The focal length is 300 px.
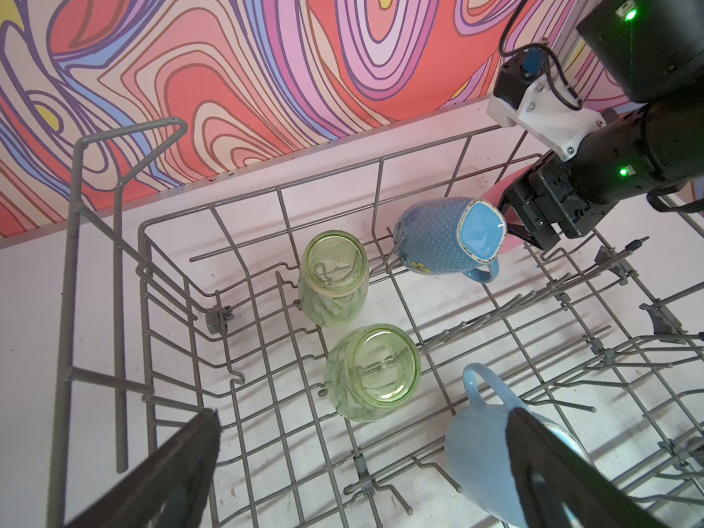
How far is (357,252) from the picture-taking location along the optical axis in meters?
0.289

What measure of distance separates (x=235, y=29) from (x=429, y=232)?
1.219 ft

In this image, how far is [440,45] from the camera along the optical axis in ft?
1.757

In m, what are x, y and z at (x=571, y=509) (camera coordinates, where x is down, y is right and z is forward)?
(0.052, 0.050, 0.066)

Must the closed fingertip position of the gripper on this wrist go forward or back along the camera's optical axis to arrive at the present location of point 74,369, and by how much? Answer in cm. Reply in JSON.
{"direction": "forward", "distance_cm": 3.9}

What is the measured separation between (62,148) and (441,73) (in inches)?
24.98

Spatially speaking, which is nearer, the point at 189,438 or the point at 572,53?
the point at 189,438

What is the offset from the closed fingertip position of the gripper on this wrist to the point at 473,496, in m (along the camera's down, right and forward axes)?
(0.131, 0.098, 0.149)

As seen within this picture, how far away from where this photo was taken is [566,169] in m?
0.243

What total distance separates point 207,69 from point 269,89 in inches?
3.52

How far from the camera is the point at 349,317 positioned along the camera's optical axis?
32.7 cm

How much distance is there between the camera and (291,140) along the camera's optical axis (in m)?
0.552

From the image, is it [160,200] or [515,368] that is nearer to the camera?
[515,368]

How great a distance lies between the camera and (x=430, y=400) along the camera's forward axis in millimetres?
344

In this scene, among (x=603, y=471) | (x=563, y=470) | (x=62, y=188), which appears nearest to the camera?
(x=563, y=470)

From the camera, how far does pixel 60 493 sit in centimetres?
11.4

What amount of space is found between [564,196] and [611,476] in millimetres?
296

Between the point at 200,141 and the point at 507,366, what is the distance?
1.810ft

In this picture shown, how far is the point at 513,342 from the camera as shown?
37.7 cm

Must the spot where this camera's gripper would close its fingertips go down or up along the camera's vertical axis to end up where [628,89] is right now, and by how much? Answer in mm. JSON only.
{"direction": "up", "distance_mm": 151}

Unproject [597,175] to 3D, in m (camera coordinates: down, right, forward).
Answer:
(-0.065, 0.193, 0.223)

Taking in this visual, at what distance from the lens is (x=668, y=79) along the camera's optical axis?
0.514ft

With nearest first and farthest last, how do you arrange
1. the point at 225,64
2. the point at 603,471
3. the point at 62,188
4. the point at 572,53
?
the point at 603,471, the point at 225,64, the point at 62,188, the point at 572,53

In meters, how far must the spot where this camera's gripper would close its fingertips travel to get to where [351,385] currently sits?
0.140

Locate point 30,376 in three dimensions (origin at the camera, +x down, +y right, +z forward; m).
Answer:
(0.124, -0.377, 0.364)

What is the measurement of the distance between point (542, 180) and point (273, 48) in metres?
0.407

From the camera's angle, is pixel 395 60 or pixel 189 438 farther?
pixel 395 60
